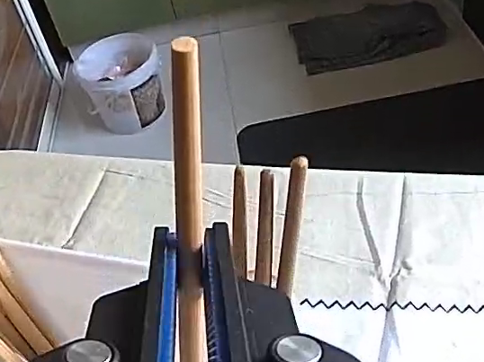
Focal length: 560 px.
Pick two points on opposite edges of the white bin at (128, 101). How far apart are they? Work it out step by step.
Physical size ≈ 29.6 cm
Opposite edges: (105, 38), (145, 126)
Size in pixels = √((145 − 105)² + (126 − 38)²) = 97 px
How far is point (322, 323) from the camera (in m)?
0.324
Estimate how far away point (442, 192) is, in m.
0.373
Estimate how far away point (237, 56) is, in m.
1.764
